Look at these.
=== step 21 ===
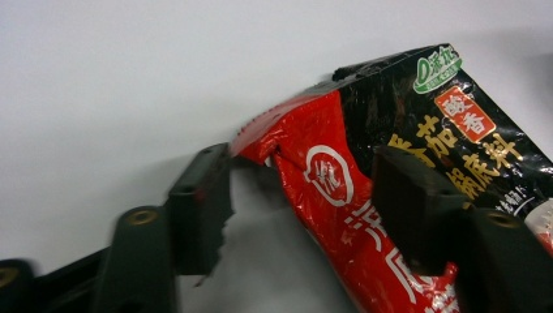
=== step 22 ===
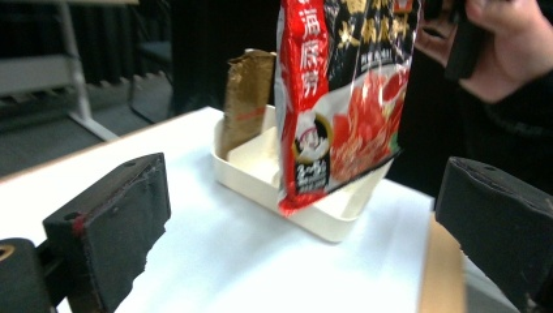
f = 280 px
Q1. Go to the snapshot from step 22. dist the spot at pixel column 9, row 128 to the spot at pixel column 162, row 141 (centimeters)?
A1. 161.7 centimetres

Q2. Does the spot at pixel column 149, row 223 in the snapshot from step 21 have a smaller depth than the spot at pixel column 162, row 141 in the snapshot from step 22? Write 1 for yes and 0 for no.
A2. 1

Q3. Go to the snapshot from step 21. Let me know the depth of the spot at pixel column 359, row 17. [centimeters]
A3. 20.5 centimetres

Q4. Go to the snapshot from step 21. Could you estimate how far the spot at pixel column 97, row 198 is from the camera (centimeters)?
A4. 10.7 centimetres

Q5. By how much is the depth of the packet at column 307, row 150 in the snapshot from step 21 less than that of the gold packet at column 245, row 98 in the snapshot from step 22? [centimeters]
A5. 28.9 centimetres

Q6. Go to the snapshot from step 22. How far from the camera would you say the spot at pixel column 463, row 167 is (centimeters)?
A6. 8.1 centimetres

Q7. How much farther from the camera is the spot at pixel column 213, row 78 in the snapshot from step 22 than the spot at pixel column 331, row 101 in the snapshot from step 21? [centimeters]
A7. 131.1 centimetres

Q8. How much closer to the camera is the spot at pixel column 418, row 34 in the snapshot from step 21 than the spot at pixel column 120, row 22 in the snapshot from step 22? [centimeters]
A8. 187.8 centimetres

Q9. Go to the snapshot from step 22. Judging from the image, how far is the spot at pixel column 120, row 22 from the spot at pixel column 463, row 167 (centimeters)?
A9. 255.7 centimetres

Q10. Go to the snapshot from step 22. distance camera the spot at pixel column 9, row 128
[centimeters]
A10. 152.7 centimetres

